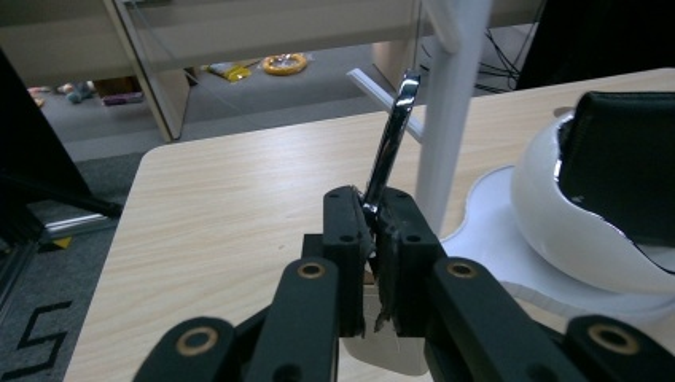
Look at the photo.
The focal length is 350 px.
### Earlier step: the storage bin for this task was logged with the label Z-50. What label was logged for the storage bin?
Z-50

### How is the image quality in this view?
The picture is a little soft and grainy, but the main objects are still easy to make out.

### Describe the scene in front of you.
Your black gripper is holding a thin, shiny metal object above a light wood-look table. To the right are a white post and a rounded white object with something flat and black in it. Beyond the table, a few colourful items lie on the grey floor.

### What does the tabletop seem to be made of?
It seems to be made of light-coloured wood or a wood-look laminate.

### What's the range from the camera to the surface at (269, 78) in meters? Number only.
2.06

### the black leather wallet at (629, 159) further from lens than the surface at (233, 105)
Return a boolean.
false

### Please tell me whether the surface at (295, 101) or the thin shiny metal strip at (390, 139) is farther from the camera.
surface at (295, 101)

